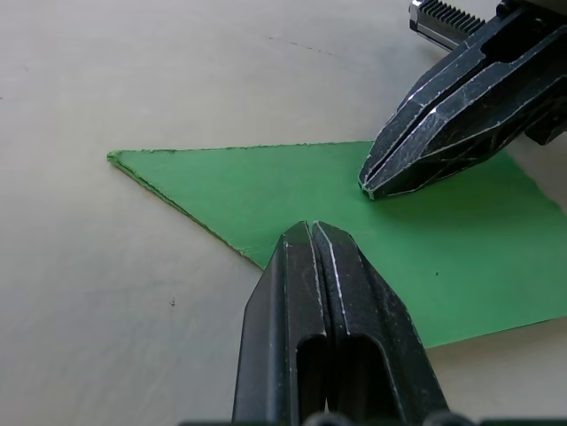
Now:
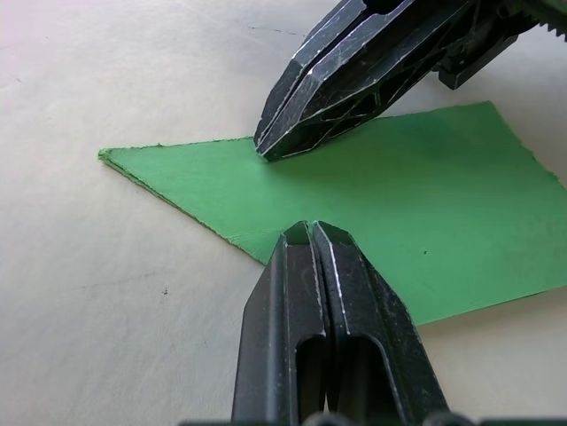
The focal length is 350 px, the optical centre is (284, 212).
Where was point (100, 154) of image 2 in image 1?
[109, 156]
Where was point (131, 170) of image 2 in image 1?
[141, 174]
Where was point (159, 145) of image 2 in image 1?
[170, 149]
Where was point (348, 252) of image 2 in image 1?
on the gripper
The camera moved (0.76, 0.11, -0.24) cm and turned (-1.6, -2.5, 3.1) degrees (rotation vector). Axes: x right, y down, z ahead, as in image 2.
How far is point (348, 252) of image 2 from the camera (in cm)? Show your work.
Match in image 1: it moves with the camera, so can't triangulate
Estimated depth ~ 7.3 cm
